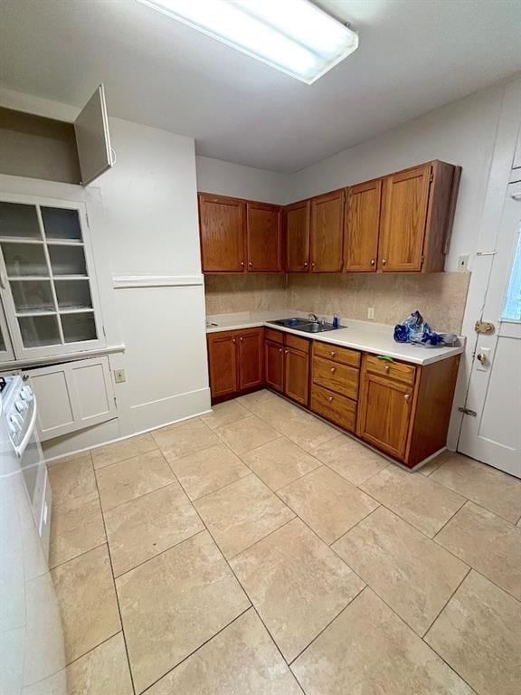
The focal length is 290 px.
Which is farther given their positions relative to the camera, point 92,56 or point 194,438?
point 194,438

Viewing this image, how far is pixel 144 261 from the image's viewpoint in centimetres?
248

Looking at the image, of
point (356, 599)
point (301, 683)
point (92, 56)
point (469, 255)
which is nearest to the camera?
point (301, 683)

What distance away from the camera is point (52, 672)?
854 mm

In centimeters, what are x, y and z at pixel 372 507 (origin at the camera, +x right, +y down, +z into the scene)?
(70, 101, 182)

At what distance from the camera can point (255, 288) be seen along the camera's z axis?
3719 mm

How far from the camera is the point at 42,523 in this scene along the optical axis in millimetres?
1487

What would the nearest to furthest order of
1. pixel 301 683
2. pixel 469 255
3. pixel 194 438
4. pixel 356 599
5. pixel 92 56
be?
pixel 301 683, pixel 356 599, pixel 92 56, pixel 469 255, pixel 194 438

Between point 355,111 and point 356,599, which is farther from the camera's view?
point 355,111

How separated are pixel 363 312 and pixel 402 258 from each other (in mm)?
804

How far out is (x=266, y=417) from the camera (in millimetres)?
2951

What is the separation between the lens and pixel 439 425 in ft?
7.39

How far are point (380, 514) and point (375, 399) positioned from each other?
0.81 metres

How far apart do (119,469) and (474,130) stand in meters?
3.55

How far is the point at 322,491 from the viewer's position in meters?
1.95

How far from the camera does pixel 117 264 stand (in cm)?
238

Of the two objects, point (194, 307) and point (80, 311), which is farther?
point (194, 307)

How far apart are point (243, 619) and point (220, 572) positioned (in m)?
0.24

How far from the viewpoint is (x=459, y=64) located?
1688mm

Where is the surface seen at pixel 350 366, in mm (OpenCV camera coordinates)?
(757, 156, 2426)

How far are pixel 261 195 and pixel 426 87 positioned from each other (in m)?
1.97

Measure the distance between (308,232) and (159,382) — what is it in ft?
7.13

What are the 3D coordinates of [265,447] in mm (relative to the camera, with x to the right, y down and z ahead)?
(42, 851, 2453)
